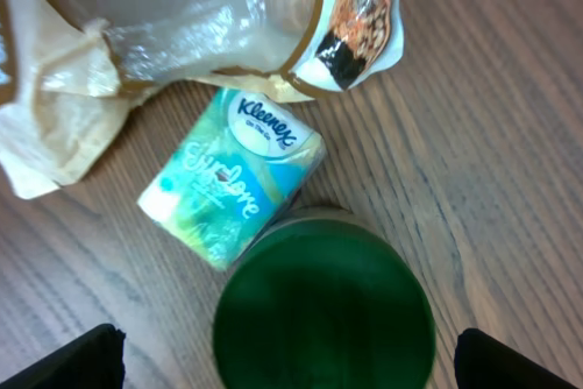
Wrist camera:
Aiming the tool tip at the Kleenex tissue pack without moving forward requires twenty-two millimetres left and twenty-four millimetres up.
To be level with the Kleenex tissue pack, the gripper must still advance eighty-five millimetres.
